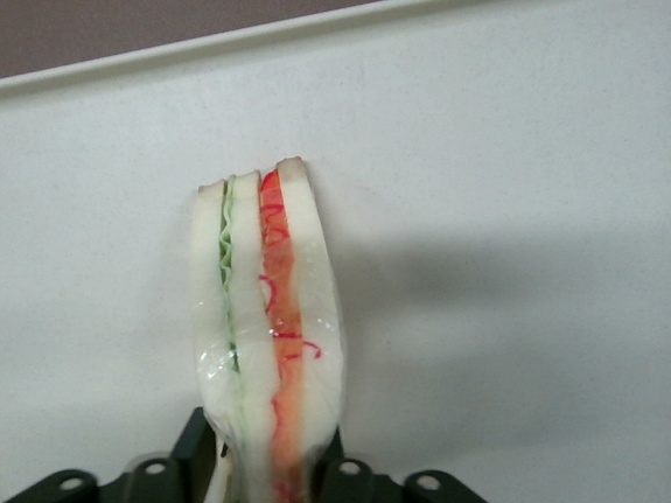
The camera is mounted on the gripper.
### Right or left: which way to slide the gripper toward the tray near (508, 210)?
Looks like right.

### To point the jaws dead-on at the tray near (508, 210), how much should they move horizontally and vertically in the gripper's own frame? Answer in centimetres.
Move 10.2 centimetres to the right and 7.9 centimetres up.

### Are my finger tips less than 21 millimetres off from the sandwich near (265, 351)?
No

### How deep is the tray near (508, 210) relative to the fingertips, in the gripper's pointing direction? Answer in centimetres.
4.4 centimetres in the pointing direction.

